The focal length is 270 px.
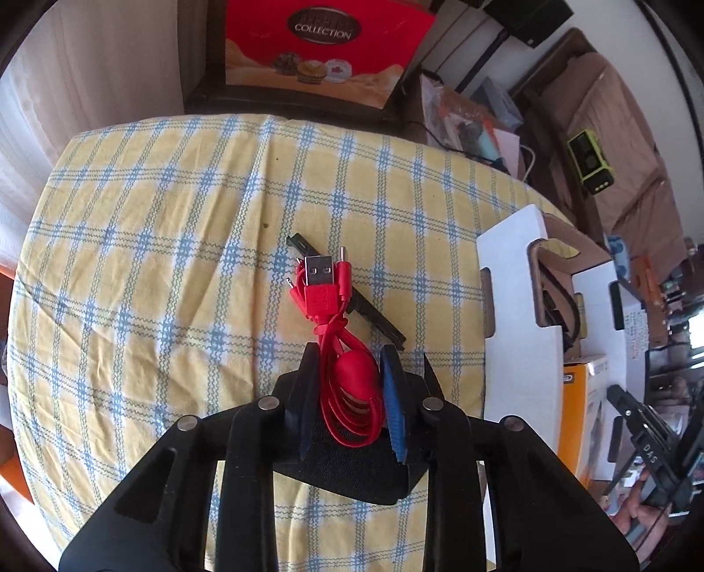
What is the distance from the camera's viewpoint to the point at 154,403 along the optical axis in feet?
0.34

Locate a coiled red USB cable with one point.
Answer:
(341,343)

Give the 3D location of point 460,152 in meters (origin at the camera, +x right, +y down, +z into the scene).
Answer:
(0.225, -0.268, 0.476)

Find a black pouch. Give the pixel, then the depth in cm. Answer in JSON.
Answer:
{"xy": [352, 467], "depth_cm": 11.2}

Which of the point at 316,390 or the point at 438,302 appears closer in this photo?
the point at 316,390

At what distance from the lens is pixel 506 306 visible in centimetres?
15.9

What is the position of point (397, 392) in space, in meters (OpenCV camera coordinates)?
(0.015, 0.035, 0.082)

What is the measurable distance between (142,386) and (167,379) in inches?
0.66

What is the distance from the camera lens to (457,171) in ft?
0.69

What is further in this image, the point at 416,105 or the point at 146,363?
the point at 416,105

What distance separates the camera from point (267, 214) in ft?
0.50

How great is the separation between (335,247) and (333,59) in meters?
0.42

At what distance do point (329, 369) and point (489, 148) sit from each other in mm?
606

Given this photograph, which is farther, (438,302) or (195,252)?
(438,302)

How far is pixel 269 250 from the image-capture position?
0.484ft

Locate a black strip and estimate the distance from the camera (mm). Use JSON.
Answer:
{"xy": [374, 317], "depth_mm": 153}

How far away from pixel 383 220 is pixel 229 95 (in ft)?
1.47

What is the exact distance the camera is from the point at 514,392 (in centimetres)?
13.8

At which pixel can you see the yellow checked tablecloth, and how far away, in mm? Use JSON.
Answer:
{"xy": [154, 264], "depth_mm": 123}

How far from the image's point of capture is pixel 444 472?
1.89 inches

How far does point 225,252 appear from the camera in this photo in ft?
0.46
